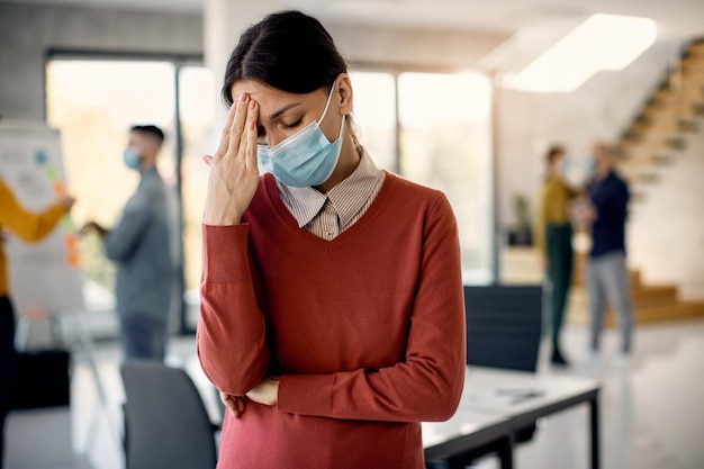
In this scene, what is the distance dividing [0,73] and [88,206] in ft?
4.66

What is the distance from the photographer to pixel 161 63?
818 cm

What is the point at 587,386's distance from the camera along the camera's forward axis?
8.93 ft

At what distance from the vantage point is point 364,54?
30.0 feet

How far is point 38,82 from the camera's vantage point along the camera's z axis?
7633 millimetres

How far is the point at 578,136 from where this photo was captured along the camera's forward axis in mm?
10453

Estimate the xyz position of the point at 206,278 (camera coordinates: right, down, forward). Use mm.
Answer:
(-224, 68, 1298)

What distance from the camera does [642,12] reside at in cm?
859

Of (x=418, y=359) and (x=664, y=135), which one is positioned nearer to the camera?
(x=418, y=359)

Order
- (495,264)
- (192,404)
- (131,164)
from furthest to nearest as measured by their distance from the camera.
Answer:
(495,264) > (131,164) > (192,404)

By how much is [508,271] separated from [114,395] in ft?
17.4

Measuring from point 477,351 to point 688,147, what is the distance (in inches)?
319

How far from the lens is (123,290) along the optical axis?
4.29 meters

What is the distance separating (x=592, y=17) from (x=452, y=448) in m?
7.51

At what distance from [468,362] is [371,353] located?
79.0 inches

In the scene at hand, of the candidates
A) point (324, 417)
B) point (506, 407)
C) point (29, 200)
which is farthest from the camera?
point (29, 200)

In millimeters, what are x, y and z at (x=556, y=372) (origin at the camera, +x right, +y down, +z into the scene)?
(1472, 998, 6078)

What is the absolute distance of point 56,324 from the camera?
23.7 ft

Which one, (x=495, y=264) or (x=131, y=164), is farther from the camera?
(x=495, y=264)

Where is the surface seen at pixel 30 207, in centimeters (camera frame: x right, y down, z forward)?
(-206, -17, 541)

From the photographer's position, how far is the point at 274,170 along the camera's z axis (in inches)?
54.7

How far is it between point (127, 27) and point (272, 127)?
713 cm

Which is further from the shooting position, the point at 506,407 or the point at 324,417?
the point at 506,407
